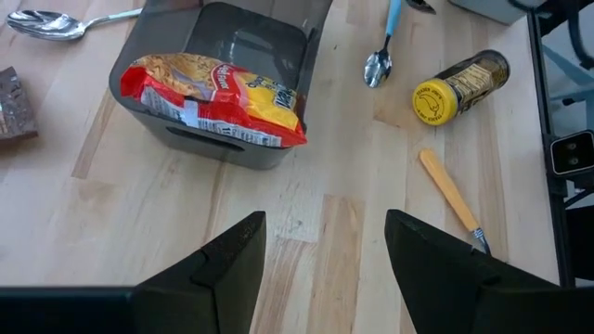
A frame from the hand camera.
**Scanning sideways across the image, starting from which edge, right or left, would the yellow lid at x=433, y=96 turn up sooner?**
right

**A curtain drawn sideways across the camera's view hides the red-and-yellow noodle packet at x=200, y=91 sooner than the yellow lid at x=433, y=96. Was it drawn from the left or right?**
left

